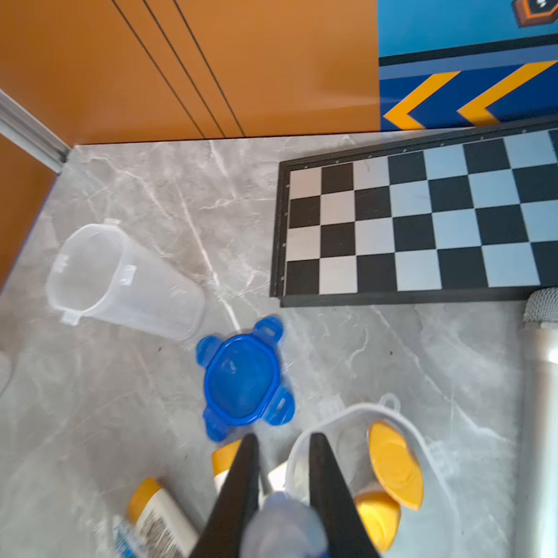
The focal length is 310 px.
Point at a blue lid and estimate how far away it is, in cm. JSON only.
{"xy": [245, 394], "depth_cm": 31.7}
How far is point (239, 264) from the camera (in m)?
0.386
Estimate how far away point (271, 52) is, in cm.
35.4
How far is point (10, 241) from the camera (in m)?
0.570
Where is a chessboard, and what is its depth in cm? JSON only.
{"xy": [494, 212], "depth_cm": 27.9}
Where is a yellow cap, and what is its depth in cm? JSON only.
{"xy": [394, 463], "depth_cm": 16.7}
